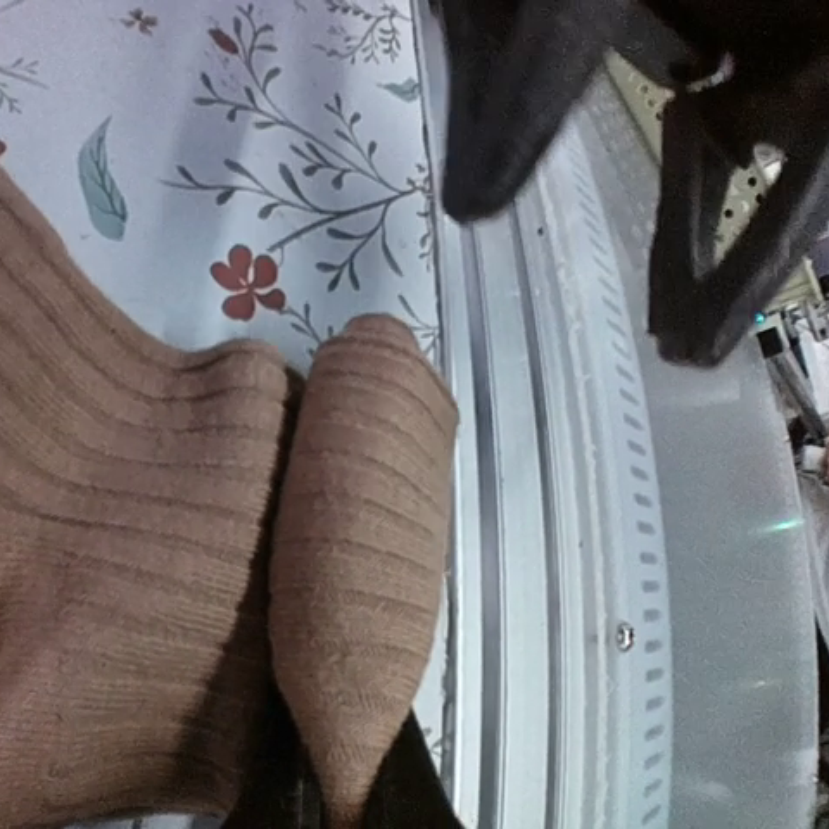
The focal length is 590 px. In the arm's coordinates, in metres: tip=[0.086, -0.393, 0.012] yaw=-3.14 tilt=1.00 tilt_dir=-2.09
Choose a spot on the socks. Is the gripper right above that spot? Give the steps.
Socks: pixel (367, 501)
Going straight down, the gripper lands at: (310, 698)
Gap right in the picture ≈ -0.011 m (measured in the arm's xy plane; from this camera angle, the point appears right of the landing spot)
Gap up in the picture ≈ 0.032 m
Picture right, in the arm's axes = (cos(yaw), sin(yaw)) = (cos(-3.14), sin(-3.14)) = (-1.000, -0.002)
Picture up, in the arm's axes = (-sin(yaw), cos(yaw)) = (0.002, -1.000)
Move = gap right * picture right + gap up * picture up = -0.011 * (-1.000, -0.002) + 0.032 * (0.002, -1.000) = (0.011, -0.032) m
New position = tip + move = (0.086, -0.393) + (0.011, -0.032) = (0.097, -0.425) m
Distance to move = sqrt(0.011^2 + (-0.032)^2) = 0.034 m
Lined up (within 0.02 m)? 0.034 >= 0.02, so no
